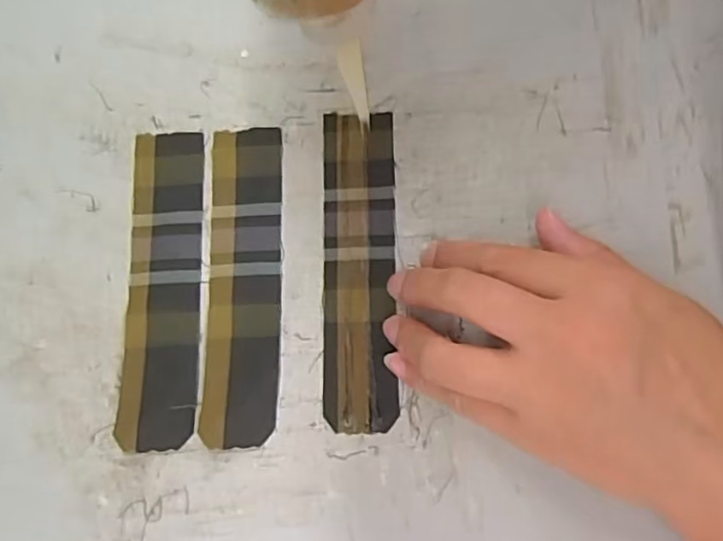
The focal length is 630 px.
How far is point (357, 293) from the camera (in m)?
0.276
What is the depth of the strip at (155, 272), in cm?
27.5
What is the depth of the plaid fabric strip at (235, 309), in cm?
27.6
